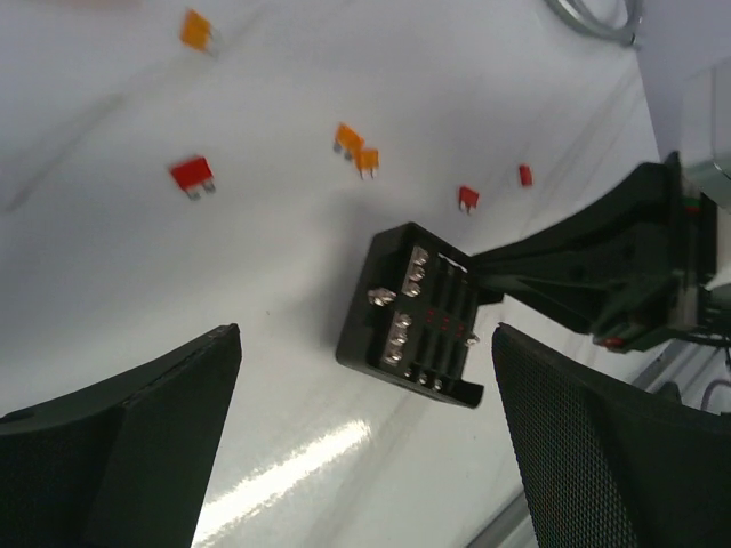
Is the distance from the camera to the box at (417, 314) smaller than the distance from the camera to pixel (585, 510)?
no

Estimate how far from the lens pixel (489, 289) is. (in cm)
28.4 centimeters

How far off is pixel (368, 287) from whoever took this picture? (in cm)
26.1 centimeters

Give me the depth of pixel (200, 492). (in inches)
4.5 inches

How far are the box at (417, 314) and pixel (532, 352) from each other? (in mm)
143 millimeters

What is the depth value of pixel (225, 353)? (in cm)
13.3 centimeters

